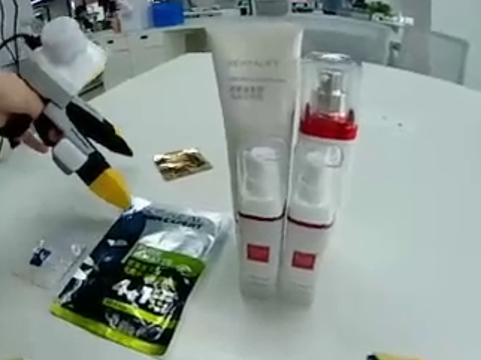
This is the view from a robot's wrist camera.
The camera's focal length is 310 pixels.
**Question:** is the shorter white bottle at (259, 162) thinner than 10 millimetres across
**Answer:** No

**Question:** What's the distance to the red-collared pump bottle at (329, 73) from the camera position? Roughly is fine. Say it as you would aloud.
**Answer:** One hundred sixty-one millimetres

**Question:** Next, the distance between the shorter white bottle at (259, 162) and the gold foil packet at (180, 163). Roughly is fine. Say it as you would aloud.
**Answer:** Two hundred fifty-four millimetres

